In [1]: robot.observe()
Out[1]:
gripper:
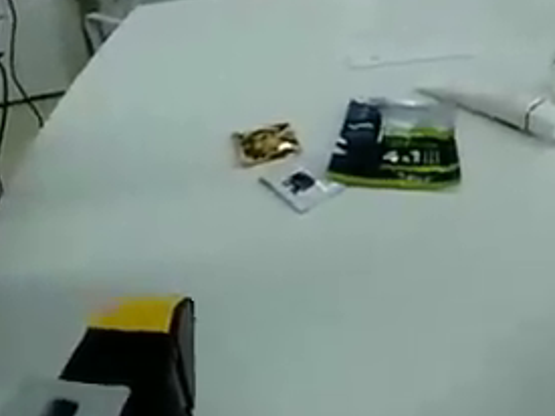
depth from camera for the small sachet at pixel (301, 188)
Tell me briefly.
14 inches from the camera.
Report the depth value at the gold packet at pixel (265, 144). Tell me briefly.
Estimated at 17 inches.
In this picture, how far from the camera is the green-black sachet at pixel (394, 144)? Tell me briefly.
Approximately 16 inches.
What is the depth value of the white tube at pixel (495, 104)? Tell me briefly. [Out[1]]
Roughly 16 inches.
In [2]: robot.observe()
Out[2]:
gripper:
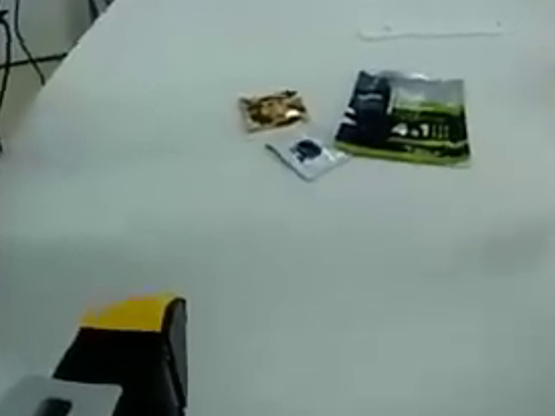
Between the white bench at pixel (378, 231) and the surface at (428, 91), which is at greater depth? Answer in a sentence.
The surface at (428, 91) is farther.
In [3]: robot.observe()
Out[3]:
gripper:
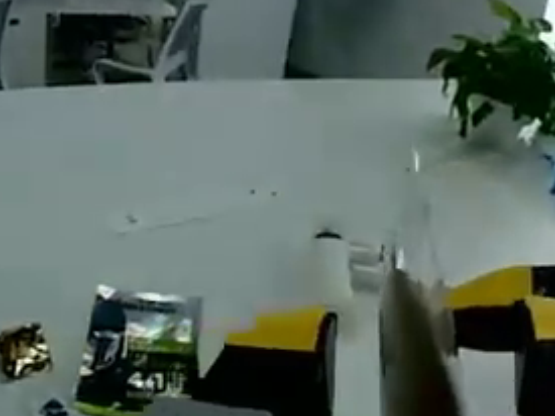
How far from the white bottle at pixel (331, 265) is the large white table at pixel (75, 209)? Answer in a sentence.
They're about 14 inches apart.
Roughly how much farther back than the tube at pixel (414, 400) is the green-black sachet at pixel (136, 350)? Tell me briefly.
About 11 inches.
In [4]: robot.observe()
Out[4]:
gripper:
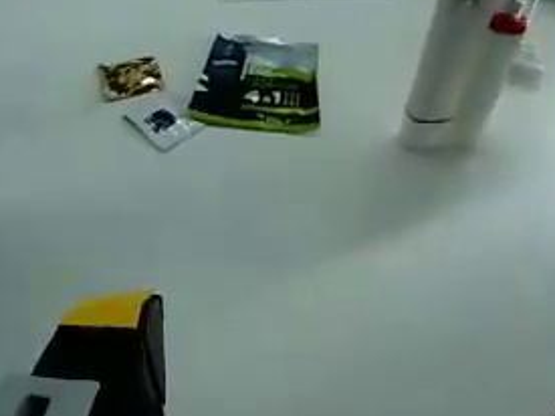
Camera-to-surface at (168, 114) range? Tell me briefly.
Looks like 14 inches.
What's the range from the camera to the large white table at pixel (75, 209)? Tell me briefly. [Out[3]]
Roughly 22 inches from the viewpoint.
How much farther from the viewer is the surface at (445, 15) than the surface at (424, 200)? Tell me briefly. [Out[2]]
Close to 12 inches.
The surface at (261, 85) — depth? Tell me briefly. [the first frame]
About 21 inches from the camera.
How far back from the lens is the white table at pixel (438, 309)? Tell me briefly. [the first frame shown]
About 10 inches from the camera.
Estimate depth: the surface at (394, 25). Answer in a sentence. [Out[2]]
That's 22 inches.
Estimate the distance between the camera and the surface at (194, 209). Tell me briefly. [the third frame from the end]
Close to 13 inches.
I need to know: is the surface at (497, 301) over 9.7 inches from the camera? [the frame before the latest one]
No.
